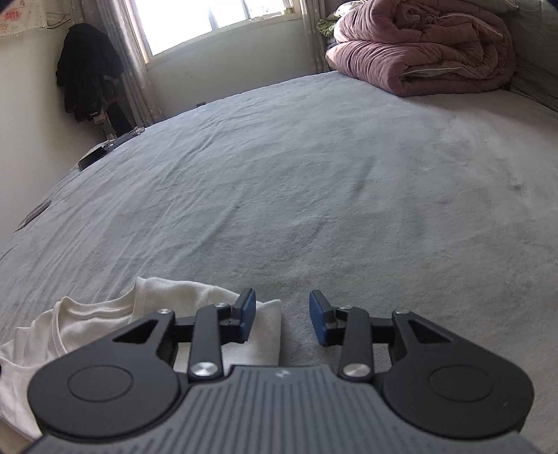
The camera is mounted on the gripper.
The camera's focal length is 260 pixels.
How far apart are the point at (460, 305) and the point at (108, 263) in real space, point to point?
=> 364 mm
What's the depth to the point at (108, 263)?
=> 275 mm
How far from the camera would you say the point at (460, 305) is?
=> 137 mm
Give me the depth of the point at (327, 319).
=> 96 mm
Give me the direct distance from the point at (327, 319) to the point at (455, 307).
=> 106 mm
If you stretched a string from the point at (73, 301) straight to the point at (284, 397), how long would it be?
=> 305 mm
